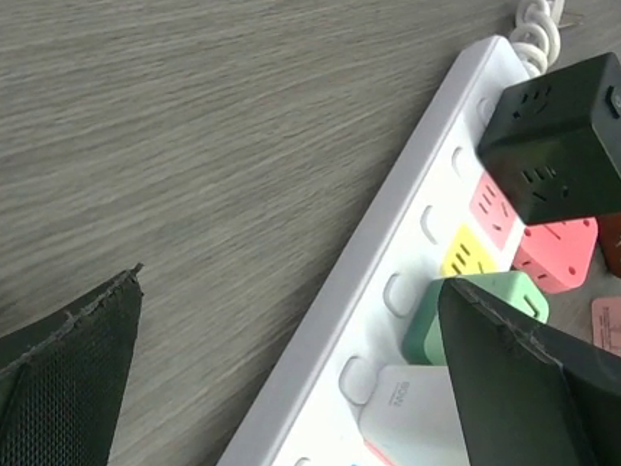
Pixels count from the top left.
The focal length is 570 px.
Input: If I push the matte black cube adapter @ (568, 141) from its left side, will it move toward the centre or away from the centre of the photo?
Output: Away from the centre
Input: If you covered the half of the photo that does show the matte black cube adapter, which half would stay visible, right or left?
Output: Left
